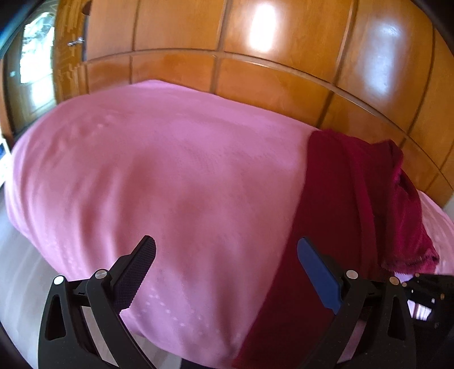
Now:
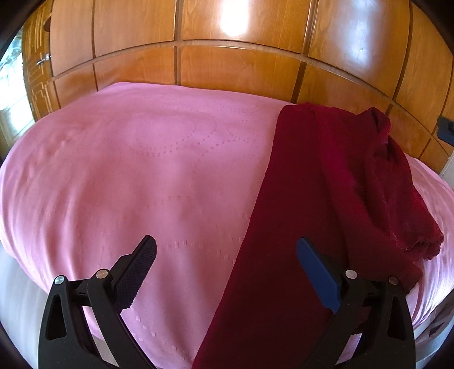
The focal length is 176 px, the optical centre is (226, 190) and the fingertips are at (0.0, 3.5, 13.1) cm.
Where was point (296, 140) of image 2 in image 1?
[324, 163]
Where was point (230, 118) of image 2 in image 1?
[267, 134]
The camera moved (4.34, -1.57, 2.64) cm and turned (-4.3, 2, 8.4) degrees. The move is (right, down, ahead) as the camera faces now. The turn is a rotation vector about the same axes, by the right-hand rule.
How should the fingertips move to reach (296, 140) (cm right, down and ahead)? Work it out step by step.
Same point in image 1: (324, 163)
Lens distortion: too large to triangulate
Depth by eye ≈ 22.7 cm
Right of the camera ≈ 9.8 cm
Down from the camera ≈ -6.9 cm
From the fingertips = (right, down, depth) − fingertips = (9.8, -6.9, 22.7) − (0.0, 3.5, 13.1) = (9.8, -10.4, 9.6) cm
Is that point where the fingertips would close? no
